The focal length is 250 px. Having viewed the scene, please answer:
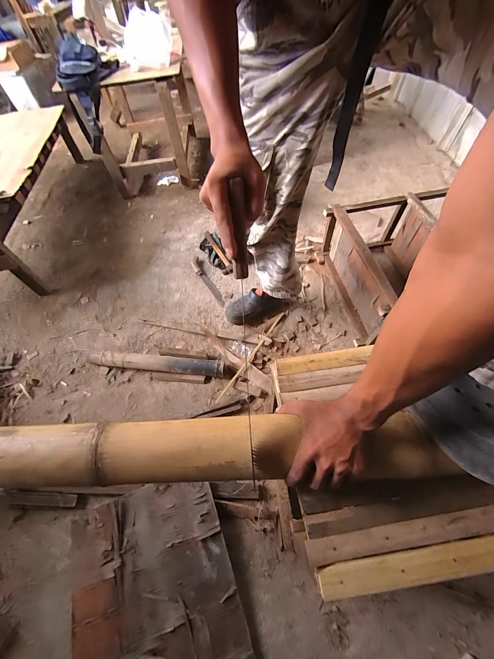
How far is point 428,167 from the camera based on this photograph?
1587mm

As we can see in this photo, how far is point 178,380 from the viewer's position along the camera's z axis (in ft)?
3.13

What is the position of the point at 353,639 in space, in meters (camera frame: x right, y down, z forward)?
(0.258, 0.749, 0.590)

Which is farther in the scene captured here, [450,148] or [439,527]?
[450,148]

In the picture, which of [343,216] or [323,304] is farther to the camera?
[323,304]

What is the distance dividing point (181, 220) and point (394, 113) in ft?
5.84

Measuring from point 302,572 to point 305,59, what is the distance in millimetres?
1066

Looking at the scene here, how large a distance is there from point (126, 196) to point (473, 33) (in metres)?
1.74

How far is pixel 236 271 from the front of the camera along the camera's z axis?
0.32 metres

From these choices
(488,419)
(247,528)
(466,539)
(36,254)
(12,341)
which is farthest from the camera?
(36,254)

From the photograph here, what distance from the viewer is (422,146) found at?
1.71 metres

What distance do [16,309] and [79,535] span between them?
108.5cm

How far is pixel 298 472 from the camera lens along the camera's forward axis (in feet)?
1.11

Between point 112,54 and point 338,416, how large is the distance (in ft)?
7.10

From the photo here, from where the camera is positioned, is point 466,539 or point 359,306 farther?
point 359,306

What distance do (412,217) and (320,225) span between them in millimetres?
444

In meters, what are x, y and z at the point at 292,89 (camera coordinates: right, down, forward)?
(0.072, -0.383, 0.426)

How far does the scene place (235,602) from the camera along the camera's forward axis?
60.3 cm

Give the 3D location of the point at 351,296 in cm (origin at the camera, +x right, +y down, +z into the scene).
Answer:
(43.7, -13.3, 108.1)

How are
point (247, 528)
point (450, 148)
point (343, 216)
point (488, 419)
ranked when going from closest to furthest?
1. point (488, 419)
2. point (247, 528)
3. point (343, 216)
4. point (450, 148)

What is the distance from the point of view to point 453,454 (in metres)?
0.31

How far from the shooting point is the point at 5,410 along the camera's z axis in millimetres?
885

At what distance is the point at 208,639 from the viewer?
1.889ft
